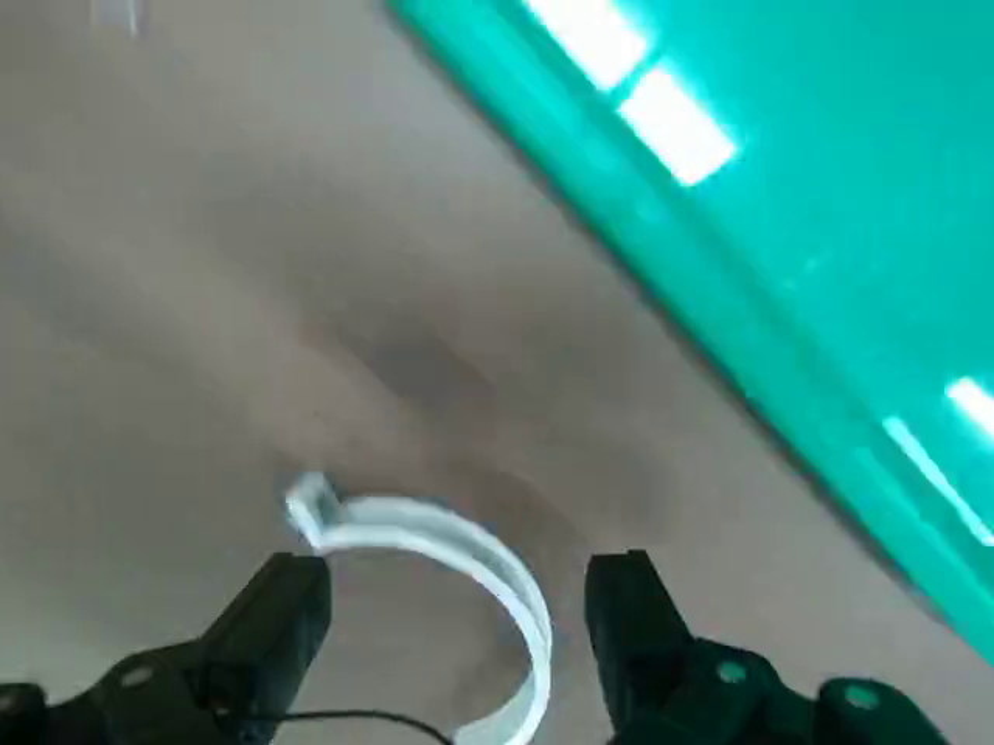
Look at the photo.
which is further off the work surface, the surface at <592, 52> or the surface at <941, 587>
The surface at <941, 587>
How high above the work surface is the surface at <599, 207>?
2.6 cm
